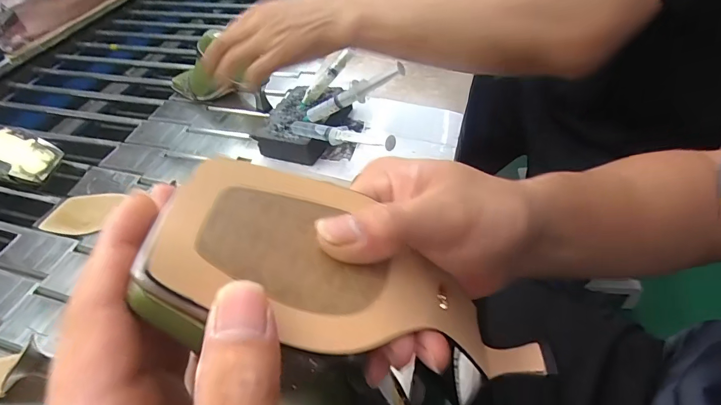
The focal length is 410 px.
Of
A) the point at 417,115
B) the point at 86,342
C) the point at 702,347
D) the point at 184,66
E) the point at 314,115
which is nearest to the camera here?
the point at 86,342

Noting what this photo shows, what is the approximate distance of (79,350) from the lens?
4.53 inches

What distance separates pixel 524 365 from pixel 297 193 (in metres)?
0.167

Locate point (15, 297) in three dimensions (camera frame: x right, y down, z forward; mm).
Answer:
(-404, 112, 474)

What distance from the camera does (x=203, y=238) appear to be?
143 millimetres

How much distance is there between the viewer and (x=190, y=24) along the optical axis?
1006mm

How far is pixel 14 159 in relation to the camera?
60.0cm

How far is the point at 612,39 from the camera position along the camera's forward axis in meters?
0.405

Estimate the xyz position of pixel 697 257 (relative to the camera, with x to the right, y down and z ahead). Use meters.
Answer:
(0.264, 0.043, 0.318)

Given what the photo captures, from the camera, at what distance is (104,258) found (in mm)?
129

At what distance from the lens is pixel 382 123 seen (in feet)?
1.784

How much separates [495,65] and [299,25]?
0.203 meters

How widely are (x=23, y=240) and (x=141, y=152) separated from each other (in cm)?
19.7

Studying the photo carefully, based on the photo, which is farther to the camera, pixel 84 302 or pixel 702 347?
pixel 702 347

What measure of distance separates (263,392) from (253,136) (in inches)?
16.98

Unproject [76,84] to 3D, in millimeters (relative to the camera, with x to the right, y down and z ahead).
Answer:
(-588, -245, 839)

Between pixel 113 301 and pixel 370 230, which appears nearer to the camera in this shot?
pixel 113 301

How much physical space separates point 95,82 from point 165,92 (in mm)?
186

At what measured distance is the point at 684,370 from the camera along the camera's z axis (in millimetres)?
359

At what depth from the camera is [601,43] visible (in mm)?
405

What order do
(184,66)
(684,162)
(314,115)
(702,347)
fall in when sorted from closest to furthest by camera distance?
(684,162) → (702,347) → (314,115) → (184,66)

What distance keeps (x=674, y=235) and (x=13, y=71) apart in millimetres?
1214

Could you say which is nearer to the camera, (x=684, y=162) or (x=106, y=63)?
(x=684, y=162)
